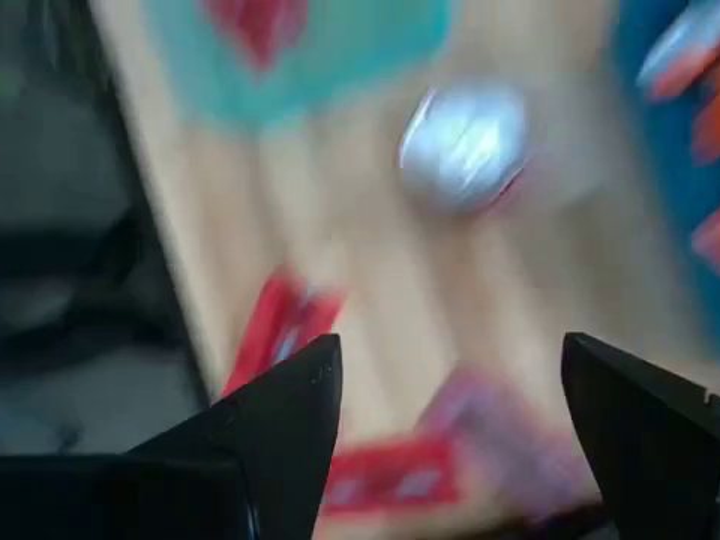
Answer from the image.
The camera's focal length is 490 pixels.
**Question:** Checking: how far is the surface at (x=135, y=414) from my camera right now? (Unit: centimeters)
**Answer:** I'd estimate 129.5 cm.

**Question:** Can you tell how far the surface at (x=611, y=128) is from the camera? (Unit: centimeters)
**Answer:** About 31.3 cm from the camera.

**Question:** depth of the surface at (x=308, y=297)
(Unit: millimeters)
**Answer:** Maybe 372 mm.

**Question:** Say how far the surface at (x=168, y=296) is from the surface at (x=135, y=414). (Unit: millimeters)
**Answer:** Straight line: 1043 mm.

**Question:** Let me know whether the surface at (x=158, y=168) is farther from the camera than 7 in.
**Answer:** Yes

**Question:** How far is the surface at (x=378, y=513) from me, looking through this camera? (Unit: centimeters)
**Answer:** It's roughly 36.1 cm from the lens.

